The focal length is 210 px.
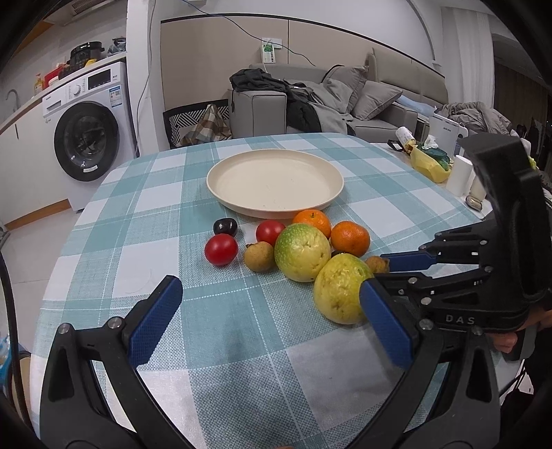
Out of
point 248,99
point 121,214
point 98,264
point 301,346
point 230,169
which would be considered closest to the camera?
point 301,346

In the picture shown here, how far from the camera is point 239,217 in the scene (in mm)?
258

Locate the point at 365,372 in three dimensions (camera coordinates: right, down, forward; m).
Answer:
(0.070, 0.114, 0.112)

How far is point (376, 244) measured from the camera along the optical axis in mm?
221

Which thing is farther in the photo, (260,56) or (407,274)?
(260,56)

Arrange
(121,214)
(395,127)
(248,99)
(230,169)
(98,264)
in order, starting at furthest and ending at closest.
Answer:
(395,127)
(248,99)
(230,169)
(121,214)
(98,264)

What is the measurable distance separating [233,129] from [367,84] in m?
1.069

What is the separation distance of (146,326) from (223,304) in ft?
0.331

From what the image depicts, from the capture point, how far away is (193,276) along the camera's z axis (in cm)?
18.7

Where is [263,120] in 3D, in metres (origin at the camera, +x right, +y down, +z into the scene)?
(-0.032, -0.470, 0.970)

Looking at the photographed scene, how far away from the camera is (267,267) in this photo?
0.596 feet

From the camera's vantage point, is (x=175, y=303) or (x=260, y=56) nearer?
(x=175, y=303)

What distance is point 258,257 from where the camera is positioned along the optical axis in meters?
0.178

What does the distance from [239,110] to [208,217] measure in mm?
1099

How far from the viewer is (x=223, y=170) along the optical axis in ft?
1.086

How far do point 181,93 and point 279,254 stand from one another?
5.450 feet

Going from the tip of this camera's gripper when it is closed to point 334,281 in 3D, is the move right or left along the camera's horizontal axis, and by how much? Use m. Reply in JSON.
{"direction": "right", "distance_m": 0.043}

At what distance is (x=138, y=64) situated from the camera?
735 mm

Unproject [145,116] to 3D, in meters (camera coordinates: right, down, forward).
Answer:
(-0.687, -0.548, 0.930)

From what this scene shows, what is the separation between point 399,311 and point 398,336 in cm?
1.3

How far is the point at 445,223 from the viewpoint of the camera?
24.9cm

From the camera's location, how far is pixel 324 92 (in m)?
1.182

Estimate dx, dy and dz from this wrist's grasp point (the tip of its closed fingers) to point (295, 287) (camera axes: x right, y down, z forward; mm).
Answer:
(23, 28, 48)

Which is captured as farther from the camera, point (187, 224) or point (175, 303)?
point (187, 224)

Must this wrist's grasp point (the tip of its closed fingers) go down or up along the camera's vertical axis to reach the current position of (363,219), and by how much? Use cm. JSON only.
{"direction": "up", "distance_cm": 3.0}

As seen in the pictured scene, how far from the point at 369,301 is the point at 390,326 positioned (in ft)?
0.077

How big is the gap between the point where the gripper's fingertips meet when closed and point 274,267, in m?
0.068
